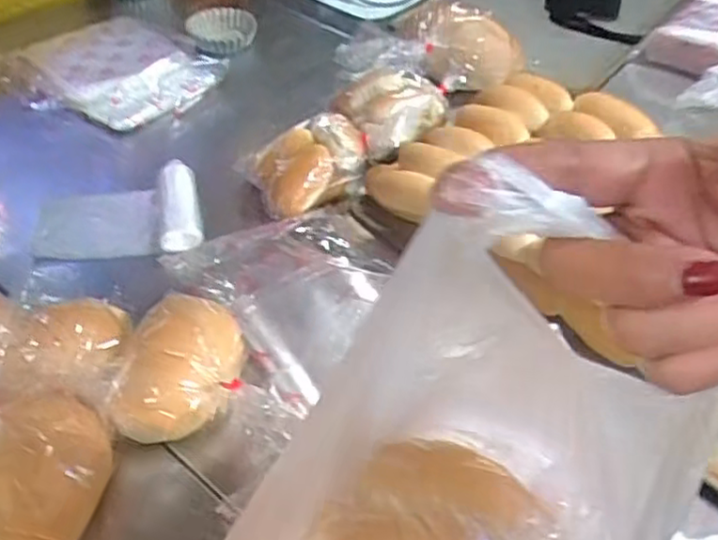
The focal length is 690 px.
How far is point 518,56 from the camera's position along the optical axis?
2.776 feet

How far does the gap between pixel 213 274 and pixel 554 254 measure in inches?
19.62

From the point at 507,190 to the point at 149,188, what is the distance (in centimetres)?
62.8

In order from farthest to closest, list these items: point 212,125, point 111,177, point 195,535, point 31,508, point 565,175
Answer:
1. point 212,125
2. point 111,177
3. point 195,535
4. point 31,508
5. point 565,175

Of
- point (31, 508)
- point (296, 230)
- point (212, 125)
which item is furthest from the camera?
point (212, 125)

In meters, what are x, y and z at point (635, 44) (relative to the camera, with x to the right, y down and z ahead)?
(0.391, -0.318, 0.976)

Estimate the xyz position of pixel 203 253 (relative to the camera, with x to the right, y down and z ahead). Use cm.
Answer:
(-14.7, -1.6, 65.8)

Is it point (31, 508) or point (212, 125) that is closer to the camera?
point (31, 508)

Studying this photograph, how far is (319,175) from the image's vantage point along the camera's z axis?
27.31 inches

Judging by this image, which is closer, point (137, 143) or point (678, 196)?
point (678, 196)

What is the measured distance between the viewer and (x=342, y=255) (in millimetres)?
654

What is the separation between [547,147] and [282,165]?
517 millimetres

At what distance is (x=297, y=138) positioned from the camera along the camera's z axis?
0.73 metres

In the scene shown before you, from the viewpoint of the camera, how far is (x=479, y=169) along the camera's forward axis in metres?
0.20

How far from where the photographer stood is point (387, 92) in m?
0.79

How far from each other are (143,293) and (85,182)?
0.19 metres

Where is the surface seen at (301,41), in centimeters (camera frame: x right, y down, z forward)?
(-8.6, -33.9, 103.3)

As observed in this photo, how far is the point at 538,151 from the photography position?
206 mm

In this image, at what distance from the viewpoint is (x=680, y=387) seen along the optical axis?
209 mm

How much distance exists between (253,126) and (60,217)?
26.7 centimetres

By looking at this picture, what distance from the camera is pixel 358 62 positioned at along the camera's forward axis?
80.9cm

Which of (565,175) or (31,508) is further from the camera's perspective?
(31,508)

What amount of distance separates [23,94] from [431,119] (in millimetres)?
513
